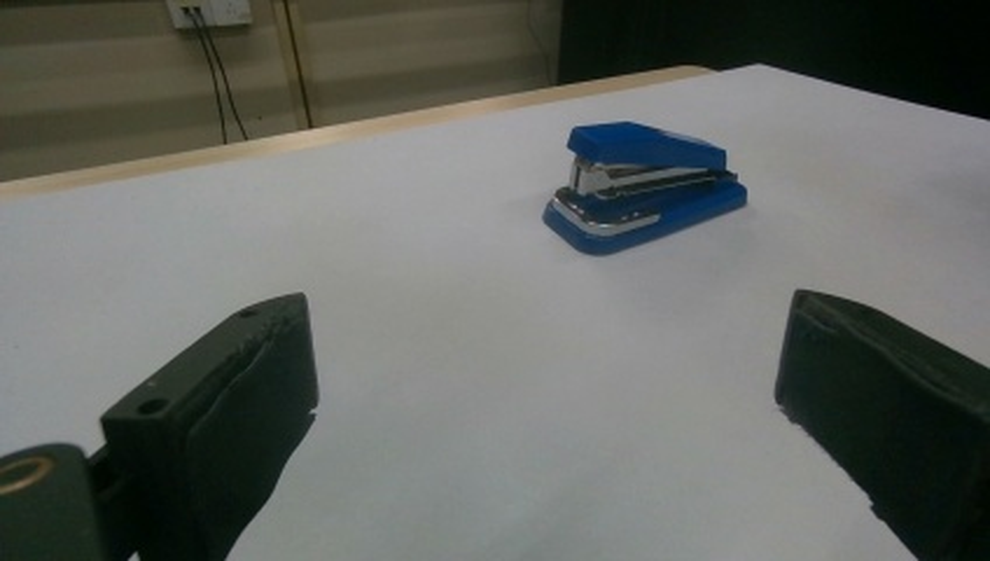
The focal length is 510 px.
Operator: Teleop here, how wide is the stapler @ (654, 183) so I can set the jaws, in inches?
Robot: about 2.7 inches
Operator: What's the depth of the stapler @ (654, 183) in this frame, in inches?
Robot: about 11.8 inches
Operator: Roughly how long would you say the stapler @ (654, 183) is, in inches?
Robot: about 4.5 inches
